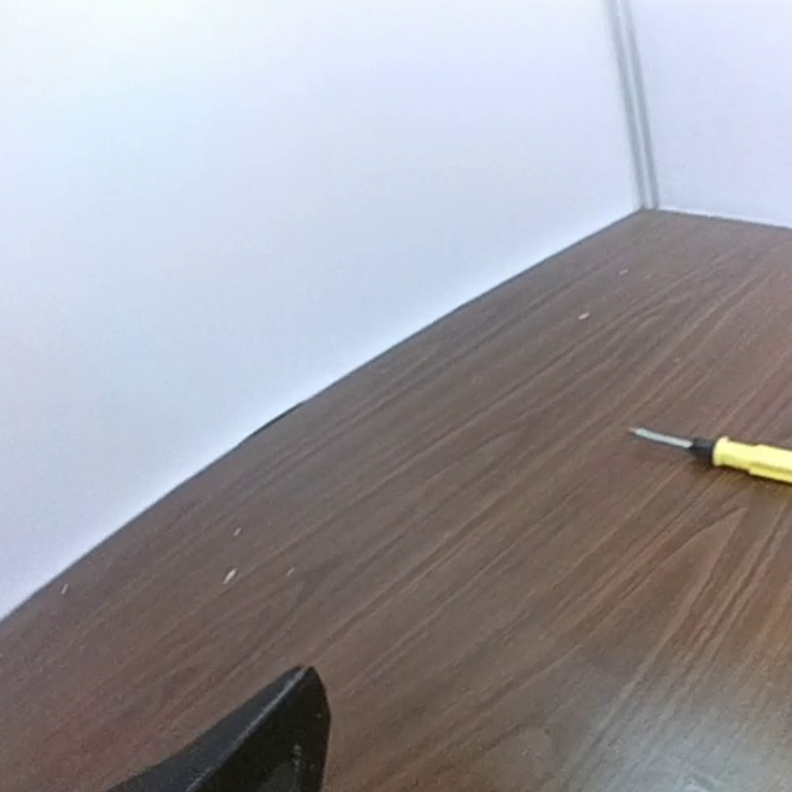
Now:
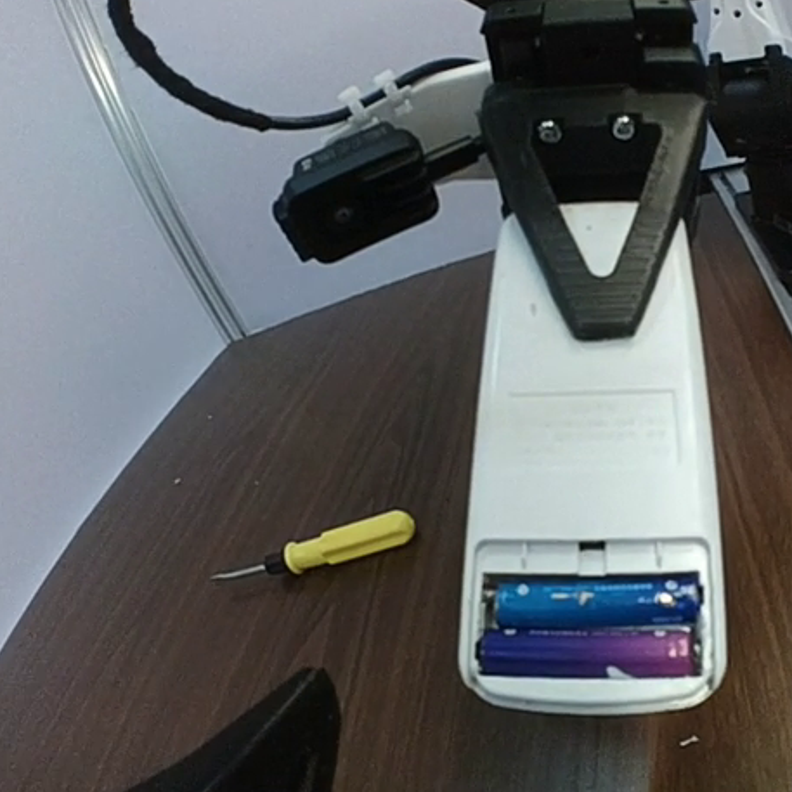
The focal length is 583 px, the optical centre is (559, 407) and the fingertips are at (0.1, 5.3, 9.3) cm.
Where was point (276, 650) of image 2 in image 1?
[679, 520]
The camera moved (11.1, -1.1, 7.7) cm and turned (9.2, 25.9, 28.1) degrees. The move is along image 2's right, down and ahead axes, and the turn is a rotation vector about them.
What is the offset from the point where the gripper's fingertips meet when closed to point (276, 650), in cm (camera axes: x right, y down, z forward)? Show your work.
Same point in image 1: (679, 520)
Lens distortion: too large to triangulate
Depth by eye ≈ 27.1 cm
Right of the camera ≈ -15.3 cm
Down from the camera ≈ 13.1 cm
From the fingertips = (right, down, depth) − fingertips = (-15.3, 13.1, 27.1) − (0.1, 5.3, 9.3) = (-15.4, 7.8, 17.8) cm
Between the fingers? no
